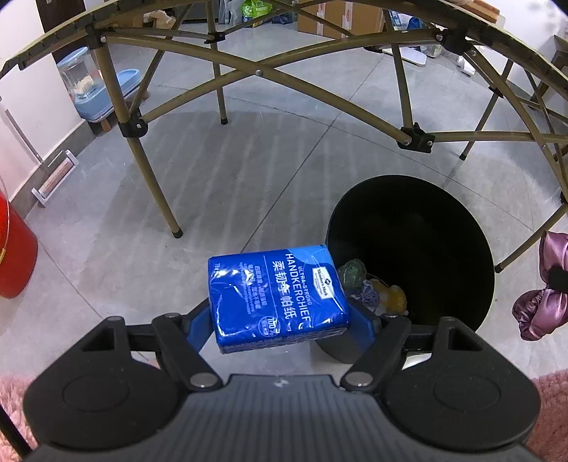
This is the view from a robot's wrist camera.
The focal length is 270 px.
Of the surface at (315, 177) and the surface at (173, 72), the more remote from the camera is the surface at (173, 72).
The surface at (166, 24) and the surface at (158, 239) sit about 225.1 cm from each other.
Along the optical axis, the surface at (166, 24) is offset behind the surface at (158, 239) by 100.9 cm.
Of the surface at (391, 131) and the surface at (353, 80), the lower depth value goes to the surface at (391, 131).
The depth of the surface at (436, 350) is 6.7 cm.
